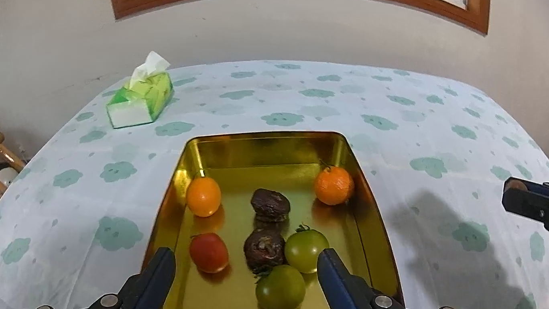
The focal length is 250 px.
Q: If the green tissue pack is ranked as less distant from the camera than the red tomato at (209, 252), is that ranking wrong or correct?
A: wrong
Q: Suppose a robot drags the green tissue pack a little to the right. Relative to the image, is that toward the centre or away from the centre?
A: toward the centre
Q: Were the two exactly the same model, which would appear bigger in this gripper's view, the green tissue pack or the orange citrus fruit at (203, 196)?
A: the orange citrus fruit
